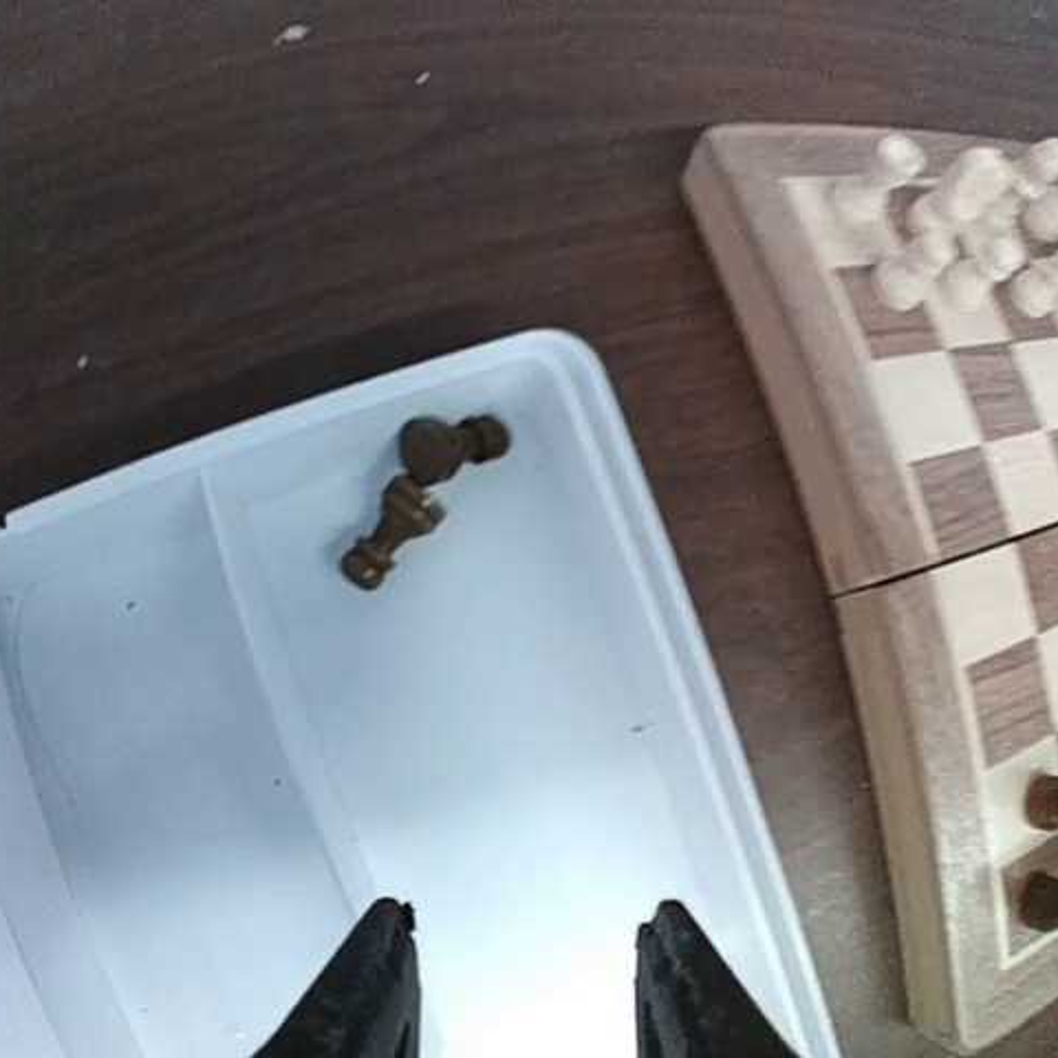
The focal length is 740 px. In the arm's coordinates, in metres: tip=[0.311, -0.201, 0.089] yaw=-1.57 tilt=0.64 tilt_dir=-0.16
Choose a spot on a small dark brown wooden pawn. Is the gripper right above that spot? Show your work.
Small dark brown wooden pawn: pixel (1056, 803)
Going straight down, the gripper lands at: (489, 835)
Gap right in the image ≈ 0.151 m
Gap up in the image ≈ -0.001 m
Image right, in the arm's axes = (cos(yaw), sin(yaw)) = (cos(-1.57), sin(-1.57)) = (0.001, -1.000)
Image up, in the arm's axes = (-sin(yaw), cos(yaw)) = (1.000, 0.001)
Move = gap right × image right + gap up × image up = 0.151 × (0.001, -1.000) + (-0.001) × (1.000, 0.001) = (-0.001, -0.151) m
Target = tip + move = (0.311, -0.201) + (-0.001, -0.151) = (0.310, -0.352) m
Distance to move = √((-0.001)² + (-0.151)²) = 0.151 m
Lined up (within 0.02 m)? 0.151 ≥ 0.02, so no
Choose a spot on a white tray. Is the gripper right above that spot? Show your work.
White tray: pixel (120, 754)
Going straight down, the gripper lands at: (489, 835)
Gap right in the image ≈ -0.094 m
Gap up in the image ≈ 0.016 m
Image right, in the arm's axes = (cos(yaw), sin(yaw)) = (cos(-1.57), sin(-1.57)) = (0.001, -1.000)
Image up, in the arm's axes = (-sin(yaw), cos(yaw)) = (1.000, 0.001)
Move = gap right × image right + gap up × image up = -0.094 × (0.001, -1.000) + 0.016 × (1.000, 0.001) = (0.016, 0.094) m
Target = tip + move = (0.311, -0.201) + (0.016, 0.094) = (0.327, -0.107) m
Distance to move = √(0.016² + 0.094²) = 0.095 m
Lined up (within 0.02 m)? 0.095 ≥ 0.02, so no
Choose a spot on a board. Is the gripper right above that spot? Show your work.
Board: pixel (997, 463)
Going straight down, the gripper lands at: (489, 835)
Gap right in the image ≈ 0.143 m
Gap up in the image ≈ 0.096 m
Image right, in the arm's axes = (cos(yaw), sin(yaw)) = (cos(-1.57), sin(-1.57)) = (0.001, -1.000)
Image up, in the arm's axes = (-sin(yaw), cos(yaw)) = (1.000, 0.001)
Move = gap right × image right + gap up × image up = 0.143 × (0.001, -1.000) + 0.096 × (1.000, 0.001) = (0.096, -0.143) m
Target = tip + move = (0.311, -0.201) + (0.096, -0.143) = (0.407, -0.344) m
Distance to move = √(0.096² + (-0.143)²) = 0.172 m
Lined up (within 0.02 m)? 0.172 ≥ 0.02, so no
